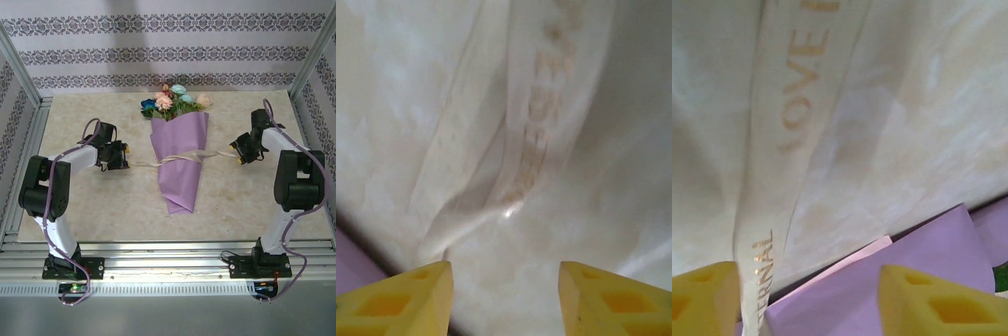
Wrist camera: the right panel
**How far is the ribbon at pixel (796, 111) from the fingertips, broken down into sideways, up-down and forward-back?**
left 4 mm / up 46 mm / forward 16 mm

